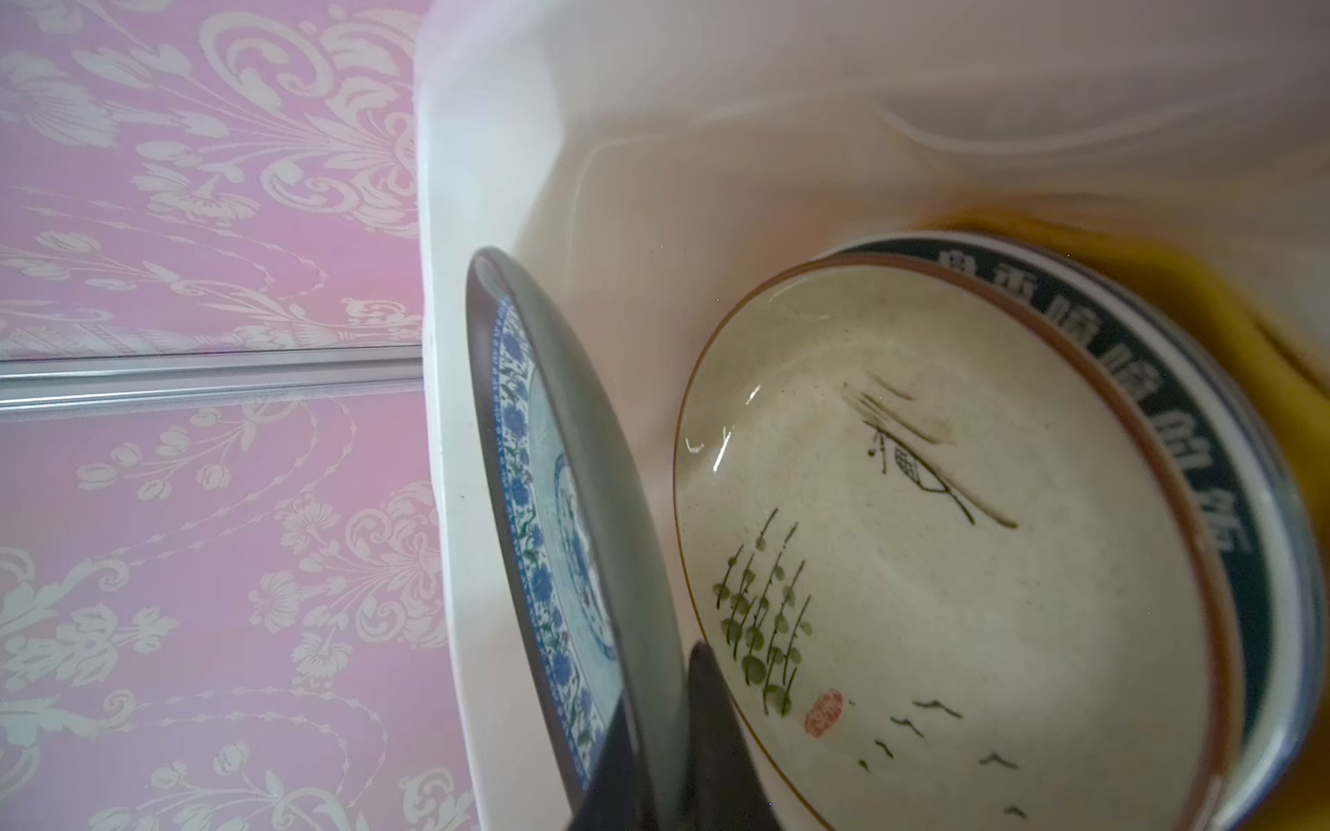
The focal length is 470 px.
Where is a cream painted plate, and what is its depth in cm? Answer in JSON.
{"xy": [963, 604], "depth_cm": 13.8}
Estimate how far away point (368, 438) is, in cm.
51.0
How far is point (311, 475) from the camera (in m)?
0.478
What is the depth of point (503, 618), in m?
0.220
